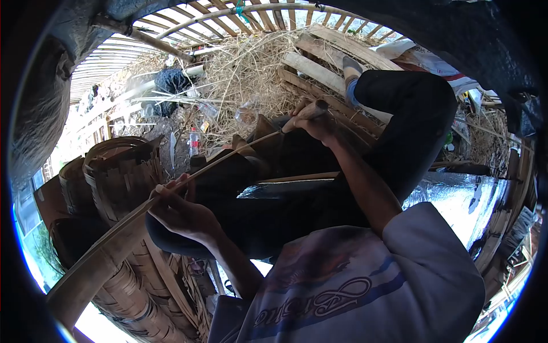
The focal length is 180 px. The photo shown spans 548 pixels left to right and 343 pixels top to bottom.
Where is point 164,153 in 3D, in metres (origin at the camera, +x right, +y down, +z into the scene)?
(-0.952, -0.122, 1.213)

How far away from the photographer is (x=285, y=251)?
32.2 cm

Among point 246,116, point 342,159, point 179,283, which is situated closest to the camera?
point 342,159

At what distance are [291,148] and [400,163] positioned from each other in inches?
18.64

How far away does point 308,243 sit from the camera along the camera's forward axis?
0.310 meters

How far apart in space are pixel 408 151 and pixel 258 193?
0.436 m

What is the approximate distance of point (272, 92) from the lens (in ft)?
2.918

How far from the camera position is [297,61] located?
664 millimetres

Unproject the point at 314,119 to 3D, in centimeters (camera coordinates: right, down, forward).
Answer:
(7.7, -11.2, 38.6)

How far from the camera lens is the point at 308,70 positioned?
669 mm

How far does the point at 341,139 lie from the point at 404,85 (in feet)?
0.682

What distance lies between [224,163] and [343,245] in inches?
15.03

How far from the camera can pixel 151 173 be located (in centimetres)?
49.4

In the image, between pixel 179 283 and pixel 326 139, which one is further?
pixel 179 283

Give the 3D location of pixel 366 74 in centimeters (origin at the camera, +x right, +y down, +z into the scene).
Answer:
(29.2, -31.9, 48.1)

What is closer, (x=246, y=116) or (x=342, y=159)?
(x=342, y=159)

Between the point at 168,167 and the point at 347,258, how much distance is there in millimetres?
1423

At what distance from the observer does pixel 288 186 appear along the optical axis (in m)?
0.537

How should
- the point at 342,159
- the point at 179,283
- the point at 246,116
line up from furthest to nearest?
the point at 246,116 → the point at 179,283 → the point at 342,159

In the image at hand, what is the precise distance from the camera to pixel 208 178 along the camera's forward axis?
0.449 metres

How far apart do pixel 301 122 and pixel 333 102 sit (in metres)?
0.404

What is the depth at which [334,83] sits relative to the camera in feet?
2.195
